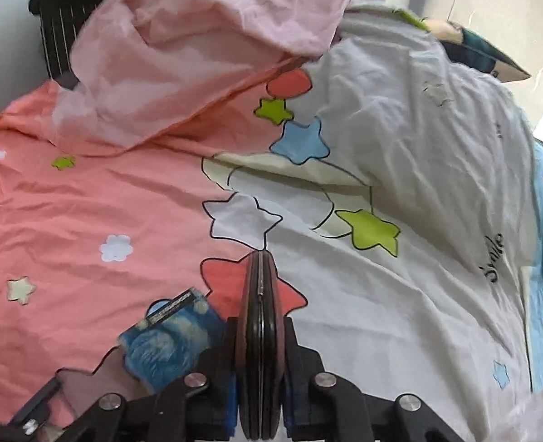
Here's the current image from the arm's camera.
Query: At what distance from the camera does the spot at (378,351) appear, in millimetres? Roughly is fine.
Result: 179 mm
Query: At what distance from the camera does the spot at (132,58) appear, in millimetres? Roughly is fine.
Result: 236 mm
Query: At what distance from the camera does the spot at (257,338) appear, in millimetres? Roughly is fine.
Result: 77 mm
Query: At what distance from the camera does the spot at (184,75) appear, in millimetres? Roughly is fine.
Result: 252 mm
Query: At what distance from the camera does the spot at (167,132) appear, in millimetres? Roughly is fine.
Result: 285 mm
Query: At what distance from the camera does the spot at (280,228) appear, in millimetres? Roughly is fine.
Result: 232 mm
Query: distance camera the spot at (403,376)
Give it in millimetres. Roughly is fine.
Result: 167 mm
